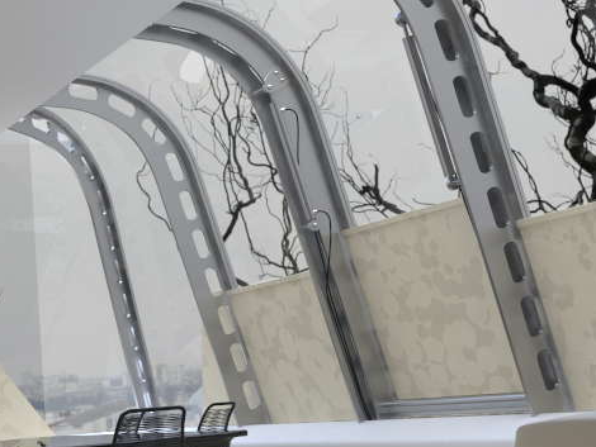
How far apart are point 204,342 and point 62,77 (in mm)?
2772

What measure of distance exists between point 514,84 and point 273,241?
2598 millimetres

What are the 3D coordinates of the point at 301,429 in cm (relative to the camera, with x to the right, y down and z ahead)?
(2, 137, 739)

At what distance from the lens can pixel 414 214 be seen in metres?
6.39

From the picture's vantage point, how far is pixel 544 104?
5528 millimetres

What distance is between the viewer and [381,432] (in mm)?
6527

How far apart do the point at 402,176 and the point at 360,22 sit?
899 mm

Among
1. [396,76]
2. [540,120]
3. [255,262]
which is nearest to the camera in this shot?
[540,120]

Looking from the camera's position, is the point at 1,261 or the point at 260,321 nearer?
the point at 260,321

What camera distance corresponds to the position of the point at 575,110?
5.38 m

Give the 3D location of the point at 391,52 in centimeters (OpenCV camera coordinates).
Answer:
(52, -94, 630)

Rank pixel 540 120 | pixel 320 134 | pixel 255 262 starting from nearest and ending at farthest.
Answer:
pixel 540 120
pixel 320 134
pixel 255 262

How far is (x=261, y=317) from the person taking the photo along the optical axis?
8.04 meters

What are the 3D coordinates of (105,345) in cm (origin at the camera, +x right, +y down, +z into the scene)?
(-167, 106, 982)

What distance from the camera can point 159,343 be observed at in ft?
31.5

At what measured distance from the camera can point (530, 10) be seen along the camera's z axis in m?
5.45

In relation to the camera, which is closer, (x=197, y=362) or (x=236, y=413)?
(x=236, y=413)

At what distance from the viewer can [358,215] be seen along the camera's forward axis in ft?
22.8

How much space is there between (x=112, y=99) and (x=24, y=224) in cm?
170

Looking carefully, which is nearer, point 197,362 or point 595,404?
point 595,404

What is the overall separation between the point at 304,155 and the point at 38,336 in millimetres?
3745

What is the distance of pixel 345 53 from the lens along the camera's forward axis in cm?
658

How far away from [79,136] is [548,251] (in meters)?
4.73
